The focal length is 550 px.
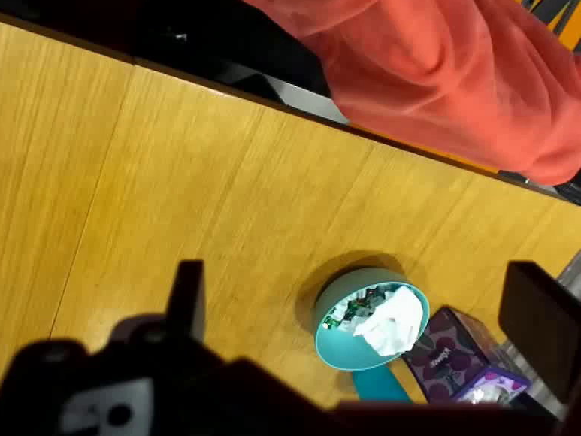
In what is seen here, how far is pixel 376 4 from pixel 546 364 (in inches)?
13.37

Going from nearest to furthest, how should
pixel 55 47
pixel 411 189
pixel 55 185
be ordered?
pixel 55 47, pixel 55 185, pixel 411 189

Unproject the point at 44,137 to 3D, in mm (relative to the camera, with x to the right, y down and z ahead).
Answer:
(-260, -86, 566)

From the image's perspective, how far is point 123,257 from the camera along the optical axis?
0.68 metres

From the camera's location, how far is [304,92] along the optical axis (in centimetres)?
135.3

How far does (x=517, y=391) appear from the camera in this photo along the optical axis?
0.80m

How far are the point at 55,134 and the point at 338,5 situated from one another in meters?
0.33

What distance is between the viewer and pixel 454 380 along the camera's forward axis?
0.81 meters

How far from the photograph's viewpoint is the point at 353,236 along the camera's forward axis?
0.77 meters

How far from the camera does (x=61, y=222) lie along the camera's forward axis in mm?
629

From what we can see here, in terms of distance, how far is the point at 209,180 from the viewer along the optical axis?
0.65 m

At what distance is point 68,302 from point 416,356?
53.3cm

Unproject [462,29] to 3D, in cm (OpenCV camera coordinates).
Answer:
(14.3, -15.8, 47.6)

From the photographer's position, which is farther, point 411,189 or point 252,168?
point 411,189

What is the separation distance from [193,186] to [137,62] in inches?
6.27

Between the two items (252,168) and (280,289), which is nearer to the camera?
(252,168)

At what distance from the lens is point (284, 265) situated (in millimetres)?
763

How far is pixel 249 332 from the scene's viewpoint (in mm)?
822

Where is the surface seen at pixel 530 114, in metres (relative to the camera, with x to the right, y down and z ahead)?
(0.219, -0.095, 0.526)

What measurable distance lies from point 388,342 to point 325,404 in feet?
0.72

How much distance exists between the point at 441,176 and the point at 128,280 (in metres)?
0.43

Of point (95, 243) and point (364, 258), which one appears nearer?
point (95, 243)

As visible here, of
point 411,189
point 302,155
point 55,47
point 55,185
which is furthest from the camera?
point 411,189
